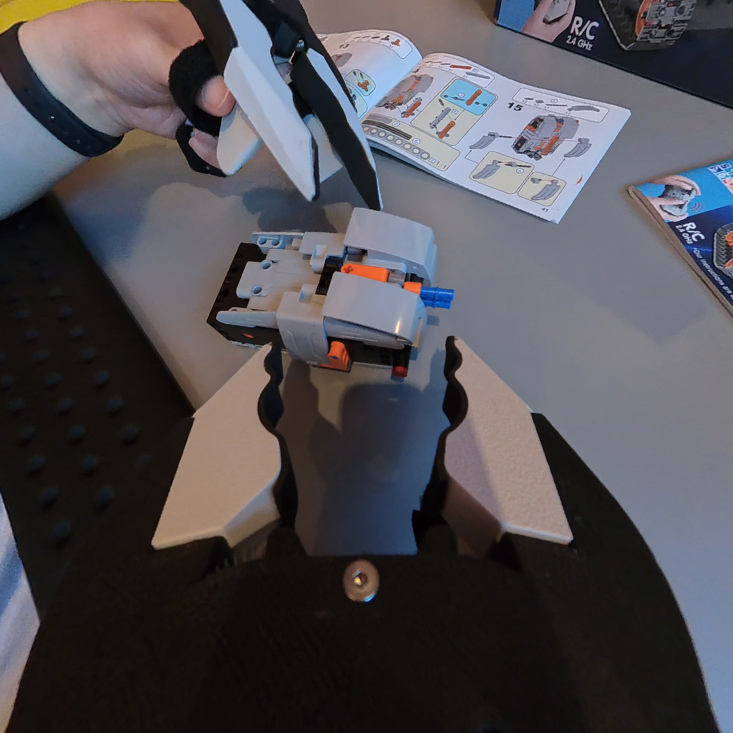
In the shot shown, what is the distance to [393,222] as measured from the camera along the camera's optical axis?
0.498 feet

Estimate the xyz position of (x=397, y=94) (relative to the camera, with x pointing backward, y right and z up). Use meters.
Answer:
(-0.262, 0.026, 0.231)

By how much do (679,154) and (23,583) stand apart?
0.475 metres

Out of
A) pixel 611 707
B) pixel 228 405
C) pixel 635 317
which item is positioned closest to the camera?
pixel 611 707

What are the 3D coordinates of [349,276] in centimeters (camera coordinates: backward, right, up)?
(-14.1, -0.8, 4.1)

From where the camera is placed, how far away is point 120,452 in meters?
0.161

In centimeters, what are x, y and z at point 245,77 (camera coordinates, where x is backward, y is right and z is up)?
(-13.4, -5.3, 12.6)

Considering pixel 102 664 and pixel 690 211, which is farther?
pixel 690 211

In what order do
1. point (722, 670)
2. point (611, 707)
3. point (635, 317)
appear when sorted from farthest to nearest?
point (635, 317) → point (722, 670) → point (611, 707)

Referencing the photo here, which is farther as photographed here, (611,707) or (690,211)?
(690,211)

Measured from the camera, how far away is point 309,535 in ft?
0.508

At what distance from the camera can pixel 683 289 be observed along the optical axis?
17.7 cm

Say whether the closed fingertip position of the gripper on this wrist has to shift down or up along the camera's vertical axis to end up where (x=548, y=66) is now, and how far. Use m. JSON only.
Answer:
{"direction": "up", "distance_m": 0.246}

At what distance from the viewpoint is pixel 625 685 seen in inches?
1.58

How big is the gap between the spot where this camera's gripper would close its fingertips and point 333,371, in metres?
0.042

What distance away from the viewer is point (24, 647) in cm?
14.9

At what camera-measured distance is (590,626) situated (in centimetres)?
4.8

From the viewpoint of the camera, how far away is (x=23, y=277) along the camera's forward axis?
0.219m

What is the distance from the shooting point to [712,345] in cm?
16.4

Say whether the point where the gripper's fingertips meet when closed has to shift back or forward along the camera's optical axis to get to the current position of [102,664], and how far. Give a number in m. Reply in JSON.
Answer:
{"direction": "back", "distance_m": 0.109}

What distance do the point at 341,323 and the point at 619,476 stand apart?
0.496 feet

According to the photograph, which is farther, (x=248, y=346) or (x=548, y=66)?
(x=548, y=66)

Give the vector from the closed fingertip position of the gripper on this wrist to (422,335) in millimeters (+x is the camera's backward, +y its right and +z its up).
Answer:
(-21, 33, 5)

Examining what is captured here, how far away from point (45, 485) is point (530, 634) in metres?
0.223

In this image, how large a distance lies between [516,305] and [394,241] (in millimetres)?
90

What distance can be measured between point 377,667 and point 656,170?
12.31 inches
